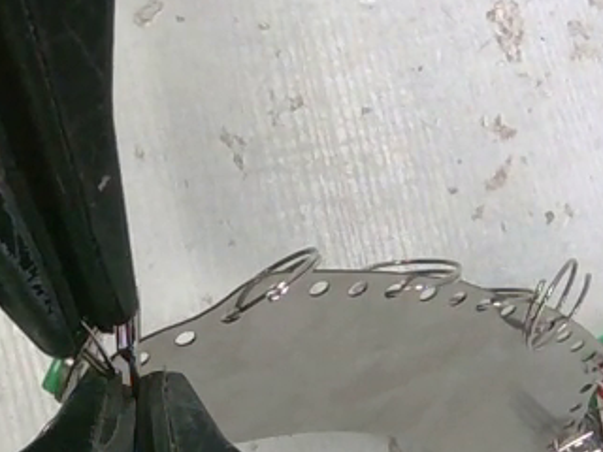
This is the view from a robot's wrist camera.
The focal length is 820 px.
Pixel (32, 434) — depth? 26.8 centimetres
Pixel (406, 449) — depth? 27.2 centimetres
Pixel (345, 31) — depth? 29.6 centimetres
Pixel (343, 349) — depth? 17.6 centimetres
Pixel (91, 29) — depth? 8.8 centimetres
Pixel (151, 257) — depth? 27.9 centimetres
